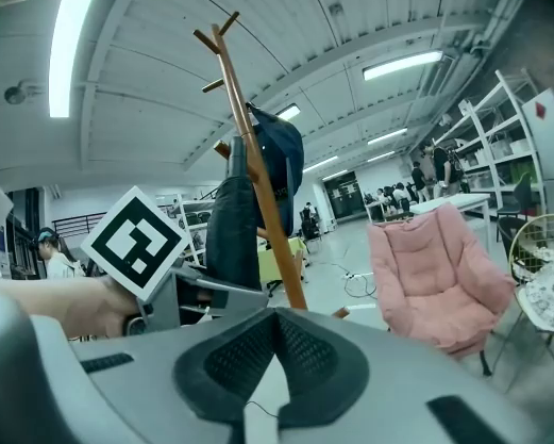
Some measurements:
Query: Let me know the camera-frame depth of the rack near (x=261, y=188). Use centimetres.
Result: 27.4
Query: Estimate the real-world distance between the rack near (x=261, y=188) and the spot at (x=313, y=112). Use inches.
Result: 123.3
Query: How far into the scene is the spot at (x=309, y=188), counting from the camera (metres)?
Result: 4.510
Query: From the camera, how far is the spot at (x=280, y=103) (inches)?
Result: 85.6
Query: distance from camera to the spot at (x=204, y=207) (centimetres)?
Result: 283.3
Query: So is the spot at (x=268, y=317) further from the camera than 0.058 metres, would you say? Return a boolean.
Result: True
